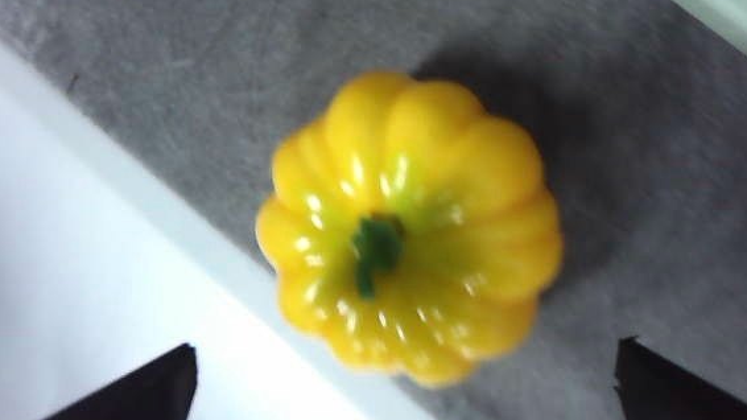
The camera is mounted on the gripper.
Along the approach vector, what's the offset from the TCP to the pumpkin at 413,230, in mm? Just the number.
24

